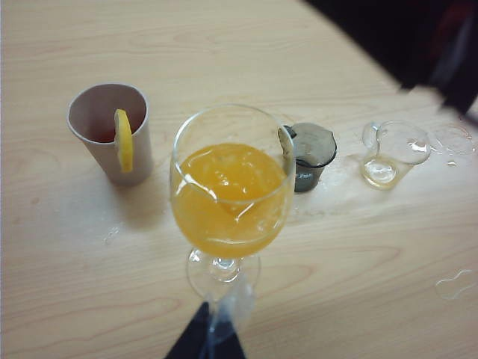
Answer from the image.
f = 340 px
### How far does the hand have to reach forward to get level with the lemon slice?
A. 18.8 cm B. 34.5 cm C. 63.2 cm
A

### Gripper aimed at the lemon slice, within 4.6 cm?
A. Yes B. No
B

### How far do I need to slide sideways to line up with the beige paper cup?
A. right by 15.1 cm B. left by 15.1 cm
B

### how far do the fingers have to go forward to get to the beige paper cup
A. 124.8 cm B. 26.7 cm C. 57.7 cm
B

